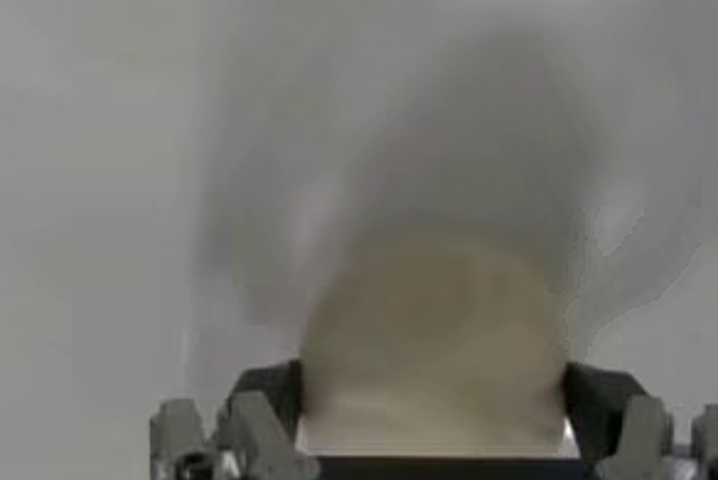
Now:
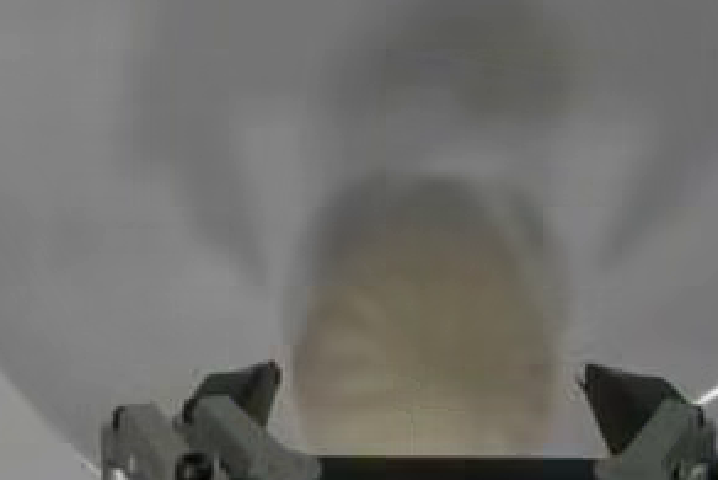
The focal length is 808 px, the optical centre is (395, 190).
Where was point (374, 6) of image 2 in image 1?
[650, 321]
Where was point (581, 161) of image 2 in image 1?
out of view
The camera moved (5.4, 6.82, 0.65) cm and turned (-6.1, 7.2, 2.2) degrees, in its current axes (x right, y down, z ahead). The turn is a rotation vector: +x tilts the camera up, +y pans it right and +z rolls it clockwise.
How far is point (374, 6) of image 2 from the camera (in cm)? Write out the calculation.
Same point in image 1: (650, 321)
Lens distortion: small
With the camera's turn undone = (650, 321) rotated by (6.1, -7.2, -2.2) degrees = (543, 224)
Shift in y = 224 - 6 = 218 px
Pixels from centre = 224 - 190 = 34 px
Depth = (focal length × move down - pixels from centre × move ahead) / shift = (808 × 6.82 - 34 × 0.65) / 218 = (5510.56 - 22.1) / 218 = 5488.46 / 218 = 25.2 cm
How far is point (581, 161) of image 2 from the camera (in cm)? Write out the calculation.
Same point in image 1: out of view, so can't triangulate
Depth by eye ≈ 26.2 cm
